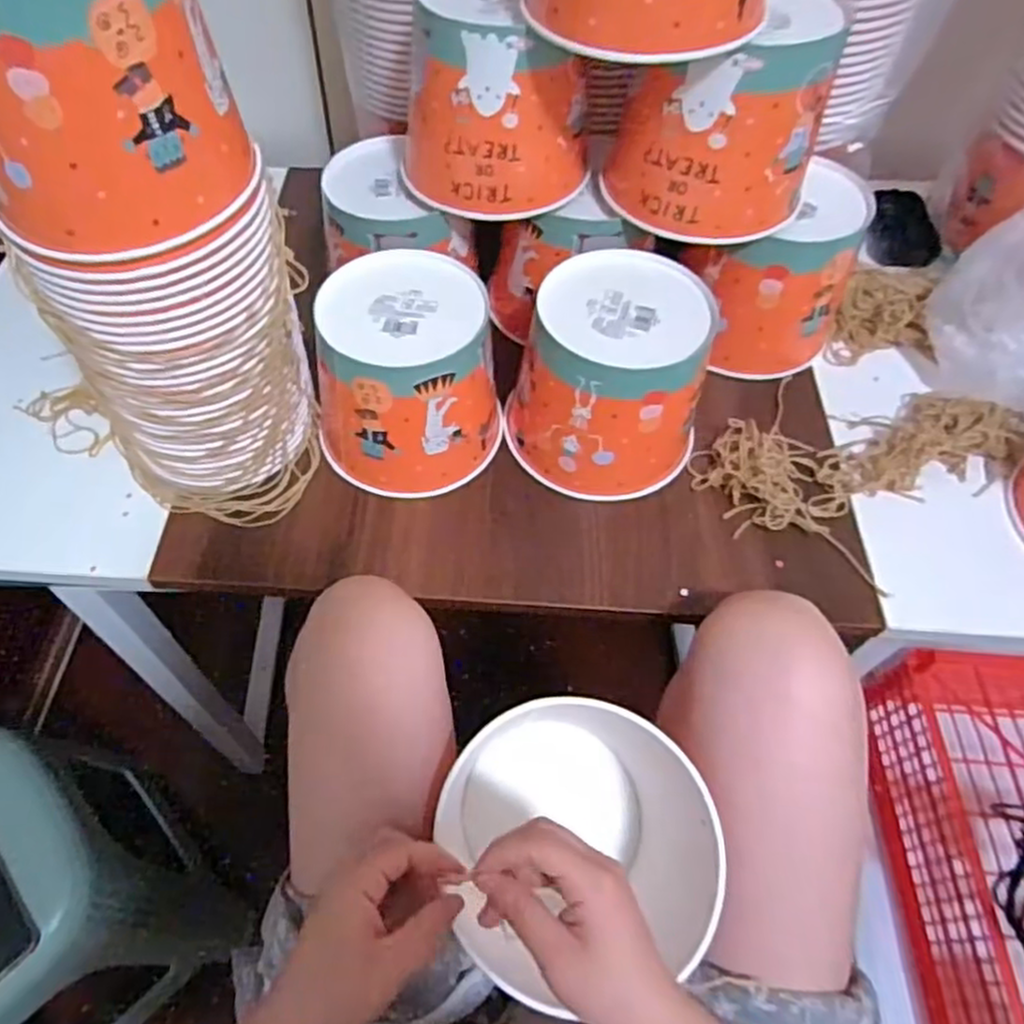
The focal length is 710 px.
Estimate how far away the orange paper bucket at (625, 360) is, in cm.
57.7
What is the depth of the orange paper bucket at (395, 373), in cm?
58.5
